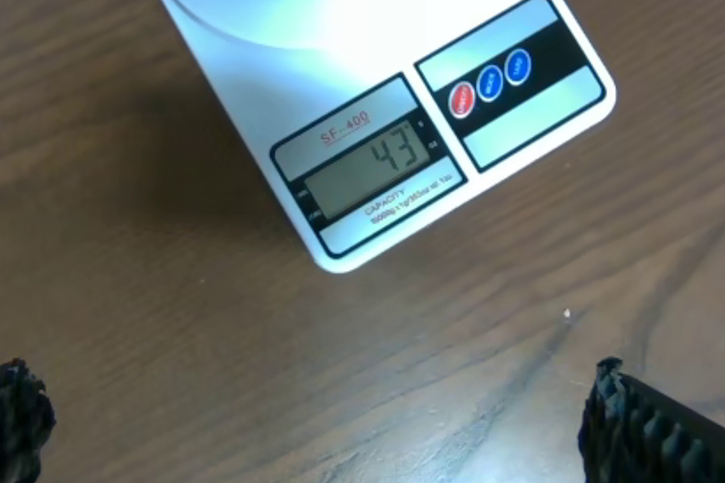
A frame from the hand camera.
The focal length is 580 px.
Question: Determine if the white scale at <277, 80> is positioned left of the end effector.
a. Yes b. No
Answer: a

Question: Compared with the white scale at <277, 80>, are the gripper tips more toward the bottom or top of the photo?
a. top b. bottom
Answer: b

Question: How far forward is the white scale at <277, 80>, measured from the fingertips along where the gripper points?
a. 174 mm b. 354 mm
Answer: a

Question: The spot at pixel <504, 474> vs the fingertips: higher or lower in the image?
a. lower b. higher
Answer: a

